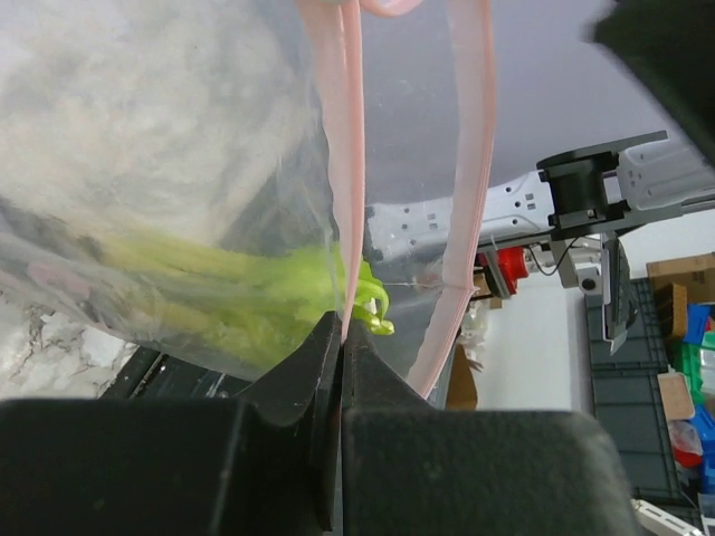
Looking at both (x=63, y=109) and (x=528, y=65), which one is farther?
(x=528, y=65)

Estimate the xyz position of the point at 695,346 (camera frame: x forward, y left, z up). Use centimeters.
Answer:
(204.5, -158.3, -34.7)

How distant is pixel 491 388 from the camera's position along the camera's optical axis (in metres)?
2.534

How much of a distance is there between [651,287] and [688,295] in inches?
6.87

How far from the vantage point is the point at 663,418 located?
6.146 ft

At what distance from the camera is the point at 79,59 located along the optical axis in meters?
0.381

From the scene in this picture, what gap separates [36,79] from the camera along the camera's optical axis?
1.142 ft

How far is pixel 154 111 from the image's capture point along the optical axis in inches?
17.25

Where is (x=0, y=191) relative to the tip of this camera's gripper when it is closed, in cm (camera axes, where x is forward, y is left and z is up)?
(16.7, 25.7, 7.9)

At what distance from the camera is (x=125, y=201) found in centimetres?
39.8

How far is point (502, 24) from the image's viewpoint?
1.829 ft

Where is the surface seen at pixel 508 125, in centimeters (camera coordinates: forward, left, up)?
(66.6, -22.7, 22.6)

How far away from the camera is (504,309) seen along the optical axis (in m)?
2.869

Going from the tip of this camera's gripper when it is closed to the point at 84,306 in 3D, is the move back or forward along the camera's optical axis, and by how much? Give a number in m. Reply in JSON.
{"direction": "forward", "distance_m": 0.193}

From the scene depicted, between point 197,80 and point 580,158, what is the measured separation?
0.428 meters

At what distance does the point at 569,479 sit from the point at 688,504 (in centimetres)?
219.5

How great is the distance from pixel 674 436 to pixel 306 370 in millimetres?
2265

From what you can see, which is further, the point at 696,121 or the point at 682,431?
the point at 682,431

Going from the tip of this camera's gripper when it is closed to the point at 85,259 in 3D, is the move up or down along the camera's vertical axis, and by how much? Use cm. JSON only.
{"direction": "up", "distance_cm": 2.9}

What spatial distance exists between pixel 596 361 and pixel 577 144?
1.916 m

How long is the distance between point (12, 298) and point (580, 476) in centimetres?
38.9

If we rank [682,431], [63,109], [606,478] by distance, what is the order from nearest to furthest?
[606,478] → [63,109] → [682,431]

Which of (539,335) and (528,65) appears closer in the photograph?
(528,65)

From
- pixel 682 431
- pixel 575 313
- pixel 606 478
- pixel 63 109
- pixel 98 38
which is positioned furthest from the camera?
pixel 575 313

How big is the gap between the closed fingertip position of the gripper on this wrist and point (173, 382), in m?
0.325

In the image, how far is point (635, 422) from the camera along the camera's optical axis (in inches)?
75.65

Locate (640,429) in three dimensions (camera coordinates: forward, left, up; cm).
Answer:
(189.3, -122.6, -68.3)
